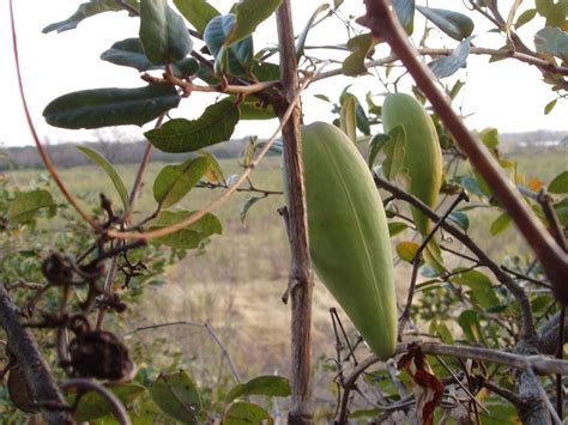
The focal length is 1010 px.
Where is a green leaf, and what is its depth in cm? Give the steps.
Position in the image: (110, 107)
Opposite edges: (43, 115), (180, 98)
Span in pixels = √((180 − 43)² + (115 − 98)²) = 138 px
Physical span ≈ 5.8 cm
Distance from the camera = focal length × physical span ÷ span in pixels = 1010 × 5.8 ÷ 138 = 42.4 cm
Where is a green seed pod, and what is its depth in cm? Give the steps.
Position in the image: (350, 235)
Opposite edges: (319, 122), (384, 359)
Span in pixels = √((384 − 319)² + (359 − 122)²) = 246 px
Physical span ≈ 11.0 cm
Distance from the camera = focal length × physical span ÷ span in pixels = 1010 × 11.0 ÷ 246 = 45.2 cm
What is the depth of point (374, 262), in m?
0.451
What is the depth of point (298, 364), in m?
0.440
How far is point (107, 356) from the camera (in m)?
0.329
